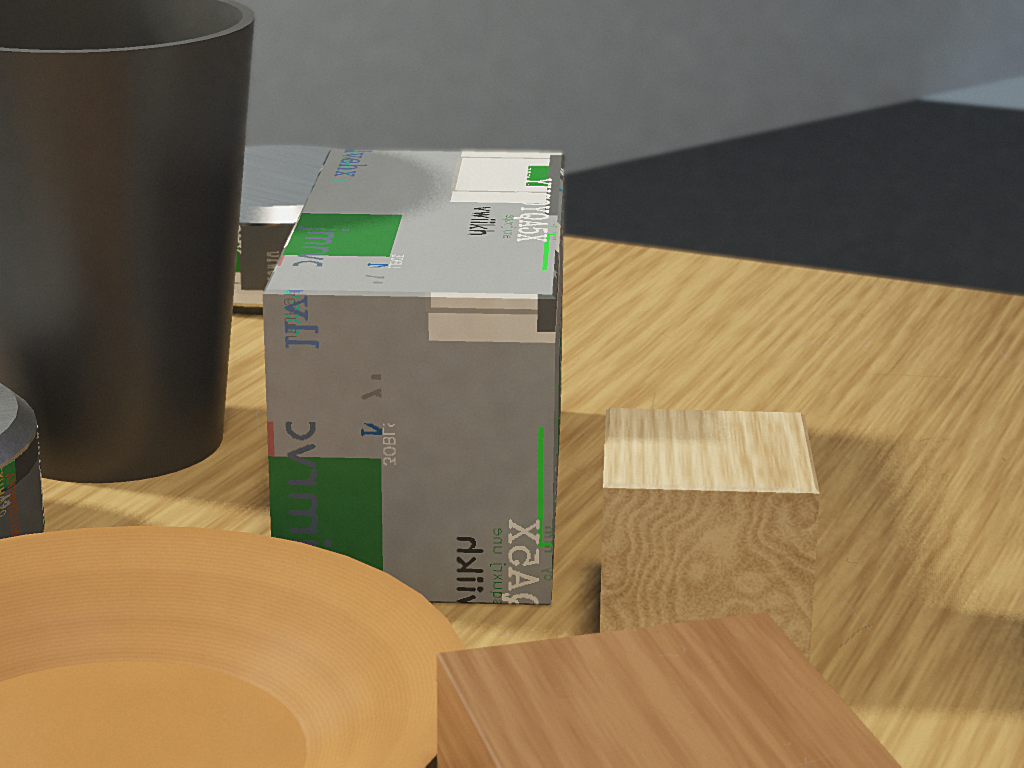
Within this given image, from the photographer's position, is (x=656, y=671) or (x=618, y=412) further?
(x=618, y=412)

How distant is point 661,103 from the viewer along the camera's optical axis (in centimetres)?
455.7

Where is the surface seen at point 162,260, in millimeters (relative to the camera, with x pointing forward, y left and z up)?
(540, 86, 30)

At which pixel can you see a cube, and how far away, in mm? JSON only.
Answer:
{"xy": [708, 519], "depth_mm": 451}

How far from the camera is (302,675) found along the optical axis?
0.45 meters

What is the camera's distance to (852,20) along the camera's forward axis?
4866mm

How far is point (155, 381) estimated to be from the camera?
1.813 feet

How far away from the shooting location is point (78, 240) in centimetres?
53.0

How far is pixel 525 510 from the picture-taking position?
48.7cm

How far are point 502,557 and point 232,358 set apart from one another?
18.3 centimetres

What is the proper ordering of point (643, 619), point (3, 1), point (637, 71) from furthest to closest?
1. point (637, 71)
2. point (3, 1)
3. point (643, 619)

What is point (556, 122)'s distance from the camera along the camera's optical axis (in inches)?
172.61

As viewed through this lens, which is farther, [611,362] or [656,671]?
[611,362]

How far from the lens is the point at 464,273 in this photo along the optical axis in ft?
1.59

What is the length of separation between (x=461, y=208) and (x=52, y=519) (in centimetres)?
12.6

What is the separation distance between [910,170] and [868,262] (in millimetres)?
660

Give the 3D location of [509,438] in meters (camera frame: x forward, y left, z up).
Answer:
(0.482, 0.001, -0.012)

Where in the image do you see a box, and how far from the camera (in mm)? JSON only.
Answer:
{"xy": [422, 370], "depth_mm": 477}

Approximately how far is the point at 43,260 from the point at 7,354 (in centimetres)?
3.2
